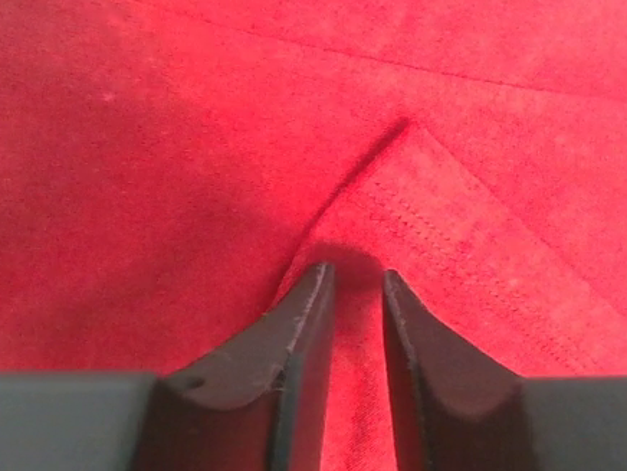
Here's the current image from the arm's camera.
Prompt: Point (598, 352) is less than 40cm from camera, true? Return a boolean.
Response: True

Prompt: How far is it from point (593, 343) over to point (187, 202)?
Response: Approximately 14.0cm

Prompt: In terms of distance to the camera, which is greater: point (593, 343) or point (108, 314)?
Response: Point (593, 343)

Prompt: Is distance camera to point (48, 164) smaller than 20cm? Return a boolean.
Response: True

